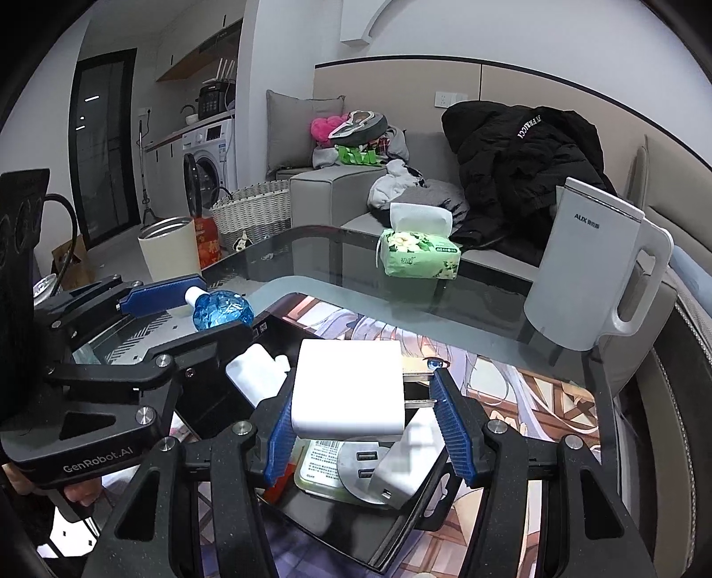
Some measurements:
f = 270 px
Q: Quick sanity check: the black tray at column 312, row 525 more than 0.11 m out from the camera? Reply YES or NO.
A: YES
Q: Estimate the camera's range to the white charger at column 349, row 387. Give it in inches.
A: 3.8 in
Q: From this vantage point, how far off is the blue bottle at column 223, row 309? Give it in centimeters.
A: 12.8 cm
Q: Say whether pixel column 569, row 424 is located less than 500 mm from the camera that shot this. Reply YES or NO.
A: YES
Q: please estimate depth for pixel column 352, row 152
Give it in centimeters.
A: 113.1 cm
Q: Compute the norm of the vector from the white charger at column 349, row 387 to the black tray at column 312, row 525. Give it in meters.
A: 0.135 m
